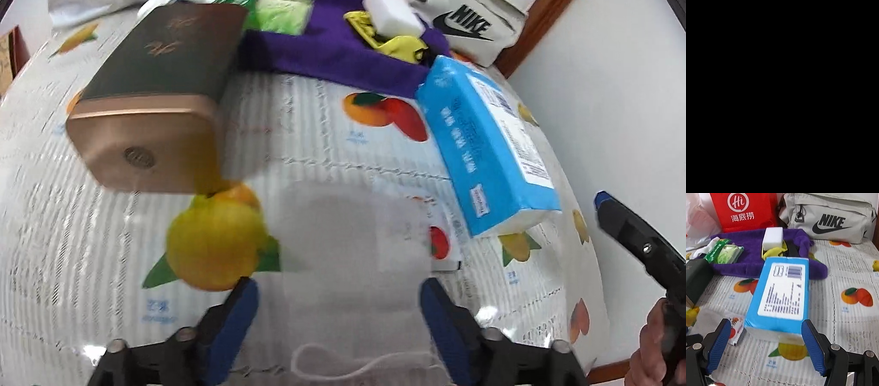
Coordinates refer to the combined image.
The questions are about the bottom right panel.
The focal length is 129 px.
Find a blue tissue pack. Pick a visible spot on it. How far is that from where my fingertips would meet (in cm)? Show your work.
Where the fingertips would meet: pixel (767, 323), depth ≈ 12.9 cm
Blue tissue pack: pixel (781, 289), depth ≈ 20.1 cm
Forward = object depth - fingertip depth = 20.1 - 12.9 = 7.2 cm
Right of the fingertips ≈ 2.3 cm
Down from the fingertips ≈ -3.3 cm
Distance = sqrt(forward^2 + right^2 + down^2) = sqrt(7.2^2 + 2.3^2 + (-3.3)^2) = 8.2 cm
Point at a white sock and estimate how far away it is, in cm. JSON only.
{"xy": [701, 250], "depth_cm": 36.7}
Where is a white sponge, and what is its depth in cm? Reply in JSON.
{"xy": [773, 238], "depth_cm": 32.6}
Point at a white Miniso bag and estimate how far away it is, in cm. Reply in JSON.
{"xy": [687, 217], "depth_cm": 36.6}
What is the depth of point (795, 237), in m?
0.381
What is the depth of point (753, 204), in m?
0.376
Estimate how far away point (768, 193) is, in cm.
34.2
